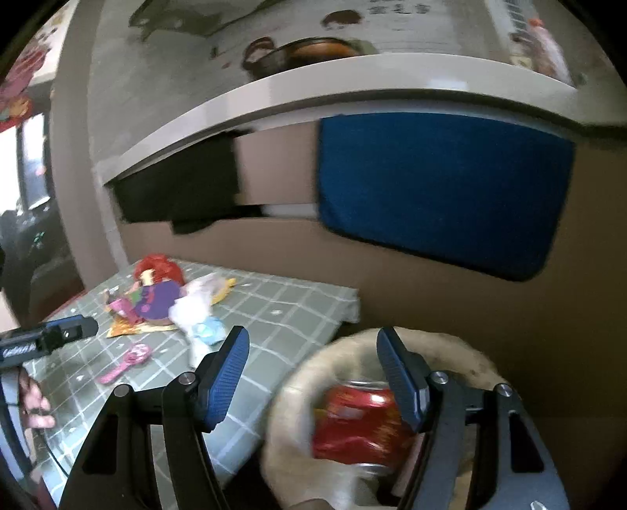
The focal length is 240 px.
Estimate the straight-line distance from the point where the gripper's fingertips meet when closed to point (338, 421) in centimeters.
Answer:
11.4

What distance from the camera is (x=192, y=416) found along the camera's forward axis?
57 mm

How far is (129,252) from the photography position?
789 millimetres

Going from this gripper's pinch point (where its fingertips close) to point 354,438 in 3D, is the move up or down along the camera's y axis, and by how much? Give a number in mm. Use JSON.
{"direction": "down", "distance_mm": 110}

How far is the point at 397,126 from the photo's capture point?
25.4cm

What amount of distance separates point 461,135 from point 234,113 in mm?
333

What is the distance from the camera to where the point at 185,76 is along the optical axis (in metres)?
0.848

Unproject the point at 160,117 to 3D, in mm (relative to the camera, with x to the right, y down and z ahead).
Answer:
(-734, -717, 826)

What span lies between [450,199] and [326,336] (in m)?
0.246

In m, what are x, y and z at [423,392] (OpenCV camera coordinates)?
(0.037, 0.042, 0.066)

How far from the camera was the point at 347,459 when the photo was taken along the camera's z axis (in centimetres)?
15.3

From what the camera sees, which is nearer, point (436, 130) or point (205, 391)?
point (205, 391)

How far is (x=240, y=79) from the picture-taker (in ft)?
2.725

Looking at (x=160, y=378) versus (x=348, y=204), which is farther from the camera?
(x=348, y=204)

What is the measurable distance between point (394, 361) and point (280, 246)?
0.358 m

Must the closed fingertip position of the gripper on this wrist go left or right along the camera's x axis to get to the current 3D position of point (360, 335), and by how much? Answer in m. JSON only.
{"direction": "right", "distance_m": 0.053}

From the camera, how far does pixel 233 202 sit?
1.368ft

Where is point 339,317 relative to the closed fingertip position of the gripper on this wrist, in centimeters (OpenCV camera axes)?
(4.0, 4.0, 22.2)

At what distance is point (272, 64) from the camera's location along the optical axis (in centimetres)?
42.8

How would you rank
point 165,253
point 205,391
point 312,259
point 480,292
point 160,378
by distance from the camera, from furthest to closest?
point 165,253 → point 312,259 → point 480,292 → point 160,378 → point 205,391

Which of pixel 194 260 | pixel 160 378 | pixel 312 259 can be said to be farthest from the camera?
pixel 194 260

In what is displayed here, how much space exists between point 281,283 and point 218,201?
201mm

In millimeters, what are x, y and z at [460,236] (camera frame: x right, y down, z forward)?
(199, -40, 279)

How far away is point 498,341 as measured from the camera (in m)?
0.310

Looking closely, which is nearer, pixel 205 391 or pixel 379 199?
pixel 205 391

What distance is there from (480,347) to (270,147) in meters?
0.492

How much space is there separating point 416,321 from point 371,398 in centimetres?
22.3
